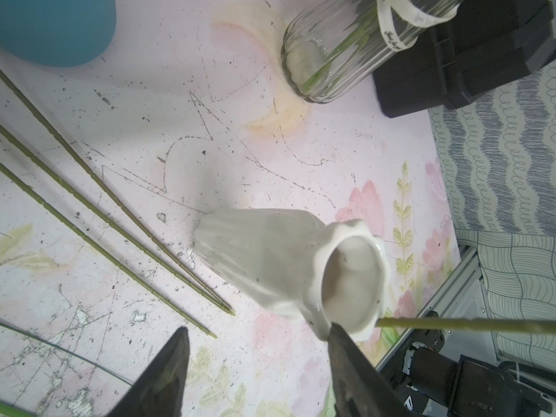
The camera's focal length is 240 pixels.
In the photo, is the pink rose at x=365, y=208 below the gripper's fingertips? no
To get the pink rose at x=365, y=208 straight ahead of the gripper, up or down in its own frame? down
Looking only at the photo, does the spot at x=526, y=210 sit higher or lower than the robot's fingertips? higher
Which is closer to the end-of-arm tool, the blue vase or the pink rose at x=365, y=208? the blue vase
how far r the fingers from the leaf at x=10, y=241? 210 millimetres
